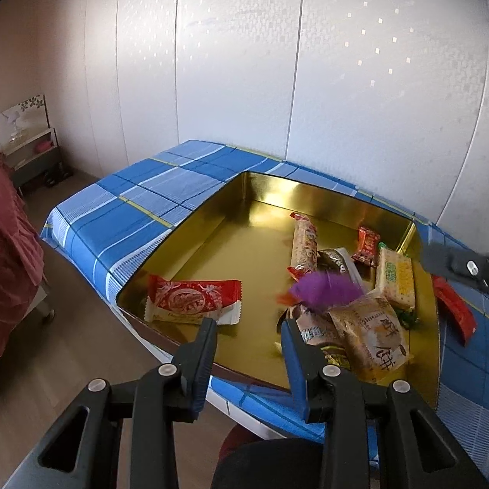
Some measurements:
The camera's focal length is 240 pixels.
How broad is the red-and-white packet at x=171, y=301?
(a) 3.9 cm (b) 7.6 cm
a

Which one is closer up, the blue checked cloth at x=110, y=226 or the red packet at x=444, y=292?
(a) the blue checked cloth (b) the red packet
b

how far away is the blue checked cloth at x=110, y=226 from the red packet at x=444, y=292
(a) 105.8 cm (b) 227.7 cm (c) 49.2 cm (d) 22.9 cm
c

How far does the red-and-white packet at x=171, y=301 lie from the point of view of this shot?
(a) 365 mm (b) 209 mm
b

